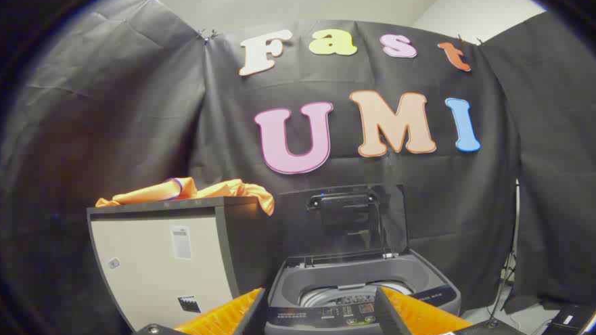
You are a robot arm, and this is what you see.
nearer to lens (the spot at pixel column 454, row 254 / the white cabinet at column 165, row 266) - the white cabinet at column 165, row 266
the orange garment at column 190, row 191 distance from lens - 14.0 inches
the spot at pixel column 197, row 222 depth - 11.9 inches
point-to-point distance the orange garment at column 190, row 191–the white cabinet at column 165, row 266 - 6.4 inches
